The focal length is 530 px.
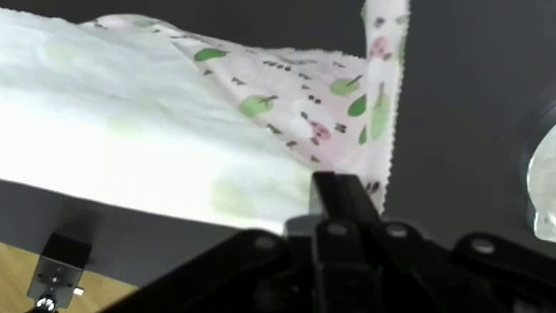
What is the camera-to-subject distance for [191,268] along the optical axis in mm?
109

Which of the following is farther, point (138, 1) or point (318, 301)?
point (138, 1)

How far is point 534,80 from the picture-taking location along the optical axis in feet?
1.51

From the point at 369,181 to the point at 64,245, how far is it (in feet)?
1.48

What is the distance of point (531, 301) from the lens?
0.11 meters

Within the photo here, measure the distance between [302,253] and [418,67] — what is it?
0.36 meters

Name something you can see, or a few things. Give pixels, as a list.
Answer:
- cloth (125, 110)

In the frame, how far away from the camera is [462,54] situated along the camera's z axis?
1.460 ft

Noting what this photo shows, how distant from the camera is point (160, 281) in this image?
105mm

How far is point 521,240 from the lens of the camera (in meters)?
0.56

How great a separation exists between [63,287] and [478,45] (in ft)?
1.50

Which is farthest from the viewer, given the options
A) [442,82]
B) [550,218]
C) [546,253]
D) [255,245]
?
[546,253]

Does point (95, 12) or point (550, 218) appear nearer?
point (95, 12)

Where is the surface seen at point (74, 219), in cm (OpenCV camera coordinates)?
(-20.8, 6.5, 52.8)

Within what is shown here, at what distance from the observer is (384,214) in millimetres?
535

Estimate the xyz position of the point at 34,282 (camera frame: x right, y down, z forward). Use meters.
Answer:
(-0.254, 0.131, 0.534)

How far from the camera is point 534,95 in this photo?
1.535 feet
